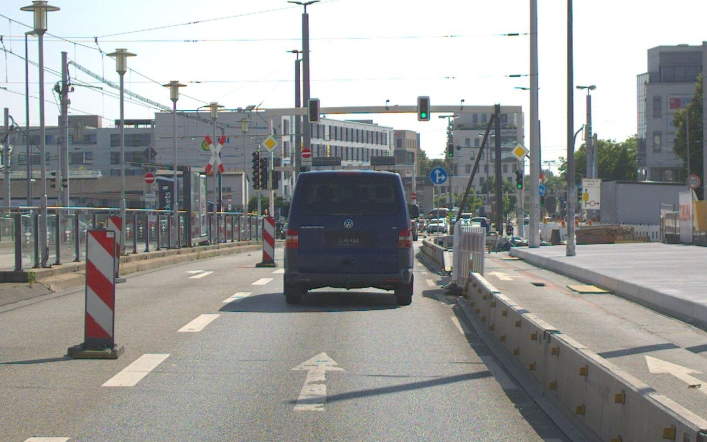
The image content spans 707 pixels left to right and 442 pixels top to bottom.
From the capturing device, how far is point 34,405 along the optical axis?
12.9 metres

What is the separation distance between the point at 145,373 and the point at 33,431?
154 inches

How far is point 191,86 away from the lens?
48311 millimetres

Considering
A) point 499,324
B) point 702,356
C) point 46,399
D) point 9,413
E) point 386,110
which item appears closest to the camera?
point 9,413

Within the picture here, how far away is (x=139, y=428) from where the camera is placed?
39.1 ft

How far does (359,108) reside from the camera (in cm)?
7628

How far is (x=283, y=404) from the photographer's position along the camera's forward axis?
519 inches

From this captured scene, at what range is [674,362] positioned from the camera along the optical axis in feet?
55.8

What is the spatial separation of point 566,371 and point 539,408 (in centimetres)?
46

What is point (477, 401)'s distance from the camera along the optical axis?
13.6 metres

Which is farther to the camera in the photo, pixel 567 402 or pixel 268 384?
pixel 268 384

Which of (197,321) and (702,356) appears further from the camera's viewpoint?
(197,321)

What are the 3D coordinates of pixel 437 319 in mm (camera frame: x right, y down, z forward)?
(1066, 1243, 22675)

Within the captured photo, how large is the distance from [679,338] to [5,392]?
388 inches

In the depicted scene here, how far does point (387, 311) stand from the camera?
2428cm

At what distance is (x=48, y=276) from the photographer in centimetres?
2771

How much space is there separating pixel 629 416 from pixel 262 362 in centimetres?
711

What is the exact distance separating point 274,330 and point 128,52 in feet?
65.5

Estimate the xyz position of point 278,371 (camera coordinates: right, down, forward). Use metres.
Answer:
(-0.66, 1.32, 15.69)

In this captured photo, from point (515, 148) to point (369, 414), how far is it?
63.7 meters

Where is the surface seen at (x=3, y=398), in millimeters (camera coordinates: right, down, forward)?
(-2630, 1325, 13418)

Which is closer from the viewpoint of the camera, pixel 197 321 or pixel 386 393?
pixel 386 393

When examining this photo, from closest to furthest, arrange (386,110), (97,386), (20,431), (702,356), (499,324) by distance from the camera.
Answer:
1. (20,431)
2. (97,386)
3. (702,356)
4. (499,324)
5. (386,110)
